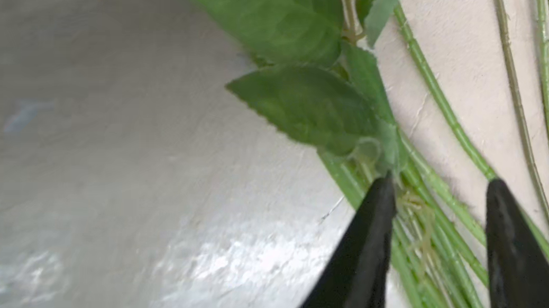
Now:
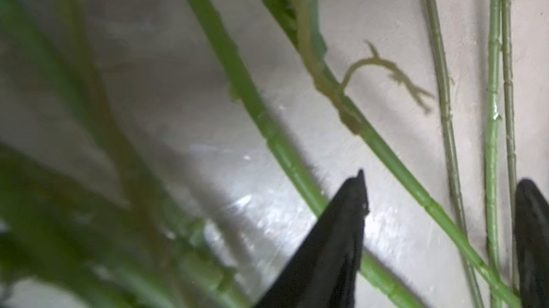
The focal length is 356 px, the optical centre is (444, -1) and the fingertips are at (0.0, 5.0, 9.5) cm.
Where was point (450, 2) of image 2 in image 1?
out of view
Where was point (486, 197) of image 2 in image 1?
[545, 108]
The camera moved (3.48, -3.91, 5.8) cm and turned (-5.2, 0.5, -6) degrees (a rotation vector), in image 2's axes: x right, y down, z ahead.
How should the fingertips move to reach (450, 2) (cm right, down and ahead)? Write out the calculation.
Match in image 1: out of view, so can't triangulate
Depth: about 15.2 cm
Right of the camera = (x - centre x) * depth / focal length = (450 - 444) * 15.2 / 356 = 0.3 cm
Down from the camera = (y - centre y) * depth / focal length = (2 - (-1)) * 15.2 / 356 = 0.1 cm
Offset = (right, down, depth) - fingertips = (0.3, 0.1, 15.2) - (0.0, 5.0, 9.5) = (0.3, -4.9, 5.7) cm
Between the fingers? no
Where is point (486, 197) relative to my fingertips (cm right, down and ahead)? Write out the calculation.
Match in image 1: (545, 108)
Lens distortion: small
With the camera's turn undone = (545, 108) rotated by (5.2, -0.5, 6) degrees = (529, 83)
Shift in y = 83 - 197 = -114 px
Pixels from centre = 83 - (-1) = 84 px
Depth = (focal length * move down - pixels from centre * move ahead) / shift = (356 * (-3.91) - 84 * 5.8) / (-114) = (-1391.96 - 487.2) / (-114) = -1879.16 / (-114) = 16.5 cm
Right of the camera: about 2.0 cm
Down from the camera: about 8.6 cm
Offset = (right, down, depth) - fingertips = (2.0, 8.6, 16.5) - (0.0, 5.0, 9.5) = (2.0, 3.6, 7.0) cm
Between the fingers? no
